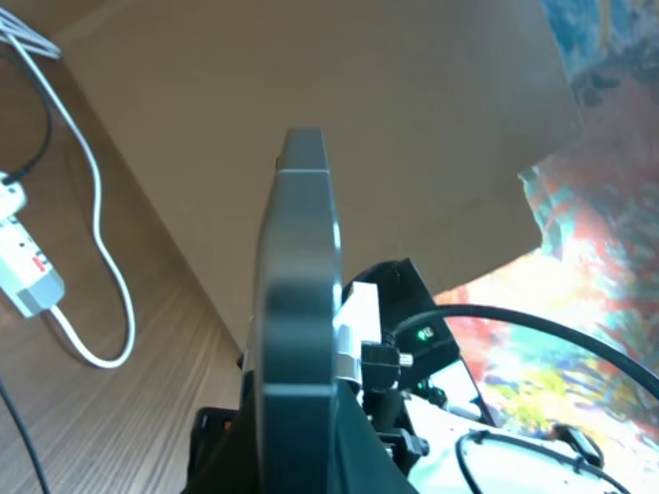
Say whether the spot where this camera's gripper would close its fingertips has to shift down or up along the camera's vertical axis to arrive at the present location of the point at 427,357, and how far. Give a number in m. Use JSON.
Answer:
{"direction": "down", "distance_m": 0.032}

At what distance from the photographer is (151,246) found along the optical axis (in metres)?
0.777

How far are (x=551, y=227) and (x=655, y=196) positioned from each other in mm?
471

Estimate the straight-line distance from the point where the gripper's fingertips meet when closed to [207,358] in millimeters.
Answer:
742

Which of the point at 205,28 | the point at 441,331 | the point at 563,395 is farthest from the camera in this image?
the point at 563,395

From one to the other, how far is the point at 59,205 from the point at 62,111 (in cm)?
20.3

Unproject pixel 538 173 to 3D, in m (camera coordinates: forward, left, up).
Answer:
(2.197, -0.999, 0.352)

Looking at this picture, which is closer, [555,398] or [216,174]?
[216,174]

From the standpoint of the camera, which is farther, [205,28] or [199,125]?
[199,125]

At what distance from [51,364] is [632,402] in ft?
9.885

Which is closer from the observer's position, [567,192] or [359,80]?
[359,80]

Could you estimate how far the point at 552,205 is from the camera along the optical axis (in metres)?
2.213

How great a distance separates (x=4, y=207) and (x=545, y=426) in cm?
294.6

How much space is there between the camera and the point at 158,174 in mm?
836

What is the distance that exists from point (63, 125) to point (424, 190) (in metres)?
0.622

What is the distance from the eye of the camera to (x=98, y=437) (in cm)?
46.7

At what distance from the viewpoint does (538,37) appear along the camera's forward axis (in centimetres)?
75.6

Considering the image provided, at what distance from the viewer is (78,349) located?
485mm

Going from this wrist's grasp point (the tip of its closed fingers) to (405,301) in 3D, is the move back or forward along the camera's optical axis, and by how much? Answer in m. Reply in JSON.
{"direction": "forward", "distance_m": 0.166}

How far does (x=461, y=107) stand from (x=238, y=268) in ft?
1.691

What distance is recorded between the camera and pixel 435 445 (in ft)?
1.019

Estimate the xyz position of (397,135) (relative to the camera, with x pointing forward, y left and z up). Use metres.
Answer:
(0.803, -0.119, 0.199)

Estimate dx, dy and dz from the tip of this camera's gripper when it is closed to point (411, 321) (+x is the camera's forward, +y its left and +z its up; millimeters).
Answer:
(160, -53, -8)

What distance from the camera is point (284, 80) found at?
778mm

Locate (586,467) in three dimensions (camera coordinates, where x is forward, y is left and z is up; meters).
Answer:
(0.363, -0.203, -0.174)

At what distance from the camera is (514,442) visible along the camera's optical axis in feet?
1.157

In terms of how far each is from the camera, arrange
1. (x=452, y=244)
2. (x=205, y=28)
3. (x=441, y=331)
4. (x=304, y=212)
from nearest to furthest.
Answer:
(x=304, y=212)
(x=441, y=331)
(x=205, y=28)
(x=452, y=244)
